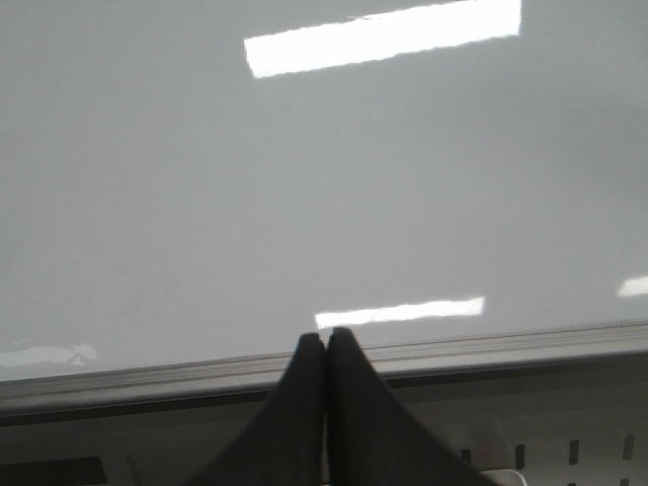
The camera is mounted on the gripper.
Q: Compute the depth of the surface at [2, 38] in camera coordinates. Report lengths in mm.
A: Along the camera's viewing axis, the surface at [2, 38] is 358 mm out.
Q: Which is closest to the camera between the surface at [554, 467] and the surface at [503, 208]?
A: Comparing the surface at [554, 467] with the surface at [503, 208], the nearer to the camera is the surface at [503, 208].
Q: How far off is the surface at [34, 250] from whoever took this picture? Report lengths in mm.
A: The range from the camera to the surface at [34, 250] is 335 mm.
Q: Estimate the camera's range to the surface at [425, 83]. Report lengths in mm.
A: The surface at [425, 83] is at a depth of 324 mm.
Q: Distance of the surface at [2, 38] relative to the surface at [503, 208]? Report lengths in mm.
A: The real-world distance between the surface at [503, 208] and the surface at [2, 38] is approximately 368 mm.
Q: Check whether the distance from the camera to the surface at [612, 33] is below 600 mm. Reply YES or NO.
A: YES
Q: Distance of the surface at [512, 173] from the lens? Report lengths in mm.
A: The estimated depth of the surface at [512, 173] from the camera is 314 mm.
